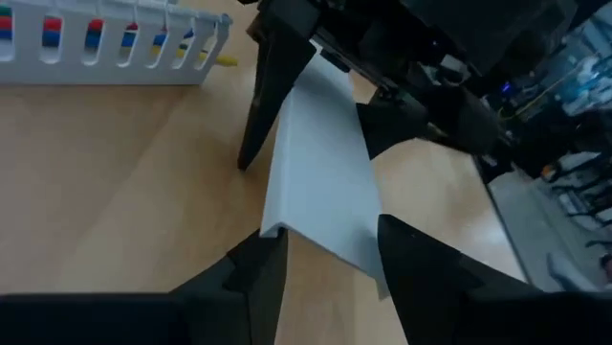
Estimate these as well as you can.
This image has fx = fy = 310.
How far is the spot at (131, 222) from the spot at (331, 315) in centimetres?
10.3 cm.
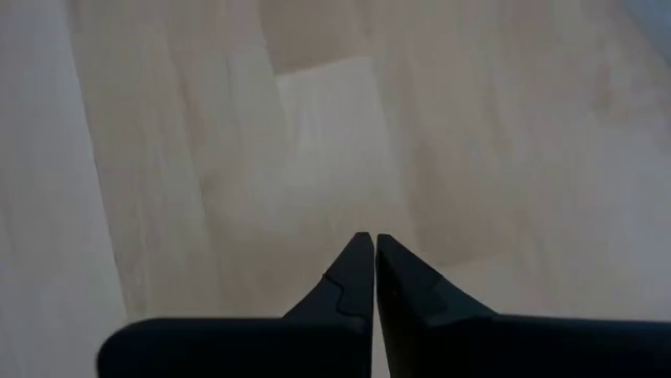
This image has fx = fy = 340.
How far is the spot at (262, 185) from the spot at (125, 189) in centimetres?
6.3 cm.
